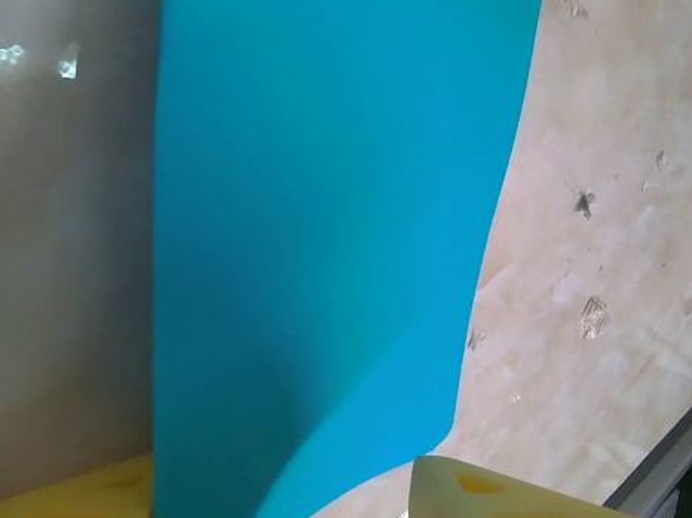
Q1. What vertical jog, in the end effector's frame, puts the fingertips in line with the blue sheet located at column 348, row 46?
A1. 0.063 m up

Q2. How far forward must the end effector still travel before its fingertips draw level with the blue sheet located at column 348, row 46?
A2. 0.030 m

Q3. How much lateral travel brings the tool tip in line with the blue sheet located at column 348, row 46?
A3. 0.007 m right

